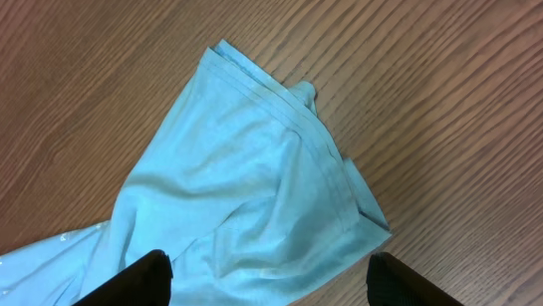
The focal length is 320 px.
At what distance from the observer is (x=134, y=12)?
30.4cm

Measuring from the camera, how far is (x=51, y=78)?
1.060ft

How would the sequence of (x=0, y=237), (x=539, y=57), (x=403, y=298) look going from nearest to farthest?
(x=403, y=298) < (x=539, y=57) < (x=0, y=237)

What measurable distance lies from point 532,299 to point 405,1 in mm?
260

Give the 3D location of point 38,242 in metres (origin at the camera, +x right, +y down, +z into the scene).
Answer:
(-0.242, 0.093, 0.331)

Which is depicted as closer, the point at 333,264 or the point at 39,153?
the point at 333,264

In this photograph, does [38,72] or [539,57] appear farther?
[38,72]

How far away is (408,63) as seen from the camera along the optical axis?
0.868 ft

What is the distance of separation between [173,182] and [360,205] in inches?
6.70

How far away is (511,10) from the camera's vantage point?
0.821 feet

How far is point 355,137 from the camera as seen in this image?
275 millimetres

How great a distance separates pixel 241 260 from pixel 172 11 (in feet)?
0.78

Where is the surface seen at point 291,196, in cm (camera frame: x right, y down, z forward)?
(1.7, 3.8, 28.2)

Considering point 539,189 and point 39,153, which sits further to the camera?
point 39,153

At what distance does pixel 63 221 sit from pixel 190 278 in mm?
148

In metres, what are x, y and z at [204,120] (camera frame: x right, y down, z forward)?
(-0.061, -0.030, 0.296)

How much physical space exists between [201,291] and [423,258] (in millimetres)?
198

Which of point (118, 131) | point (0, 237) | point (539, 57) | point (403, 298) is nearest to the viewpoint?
point (403, 298)

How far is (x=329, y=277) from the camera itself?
0.28m

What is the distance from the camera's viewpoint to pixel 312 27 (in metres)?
0.28

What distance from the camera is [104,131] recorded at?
12.40 inches

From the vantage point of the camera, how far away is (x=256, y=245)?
288 millimetres

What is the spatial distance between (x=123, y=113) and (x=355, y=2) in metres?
0.23
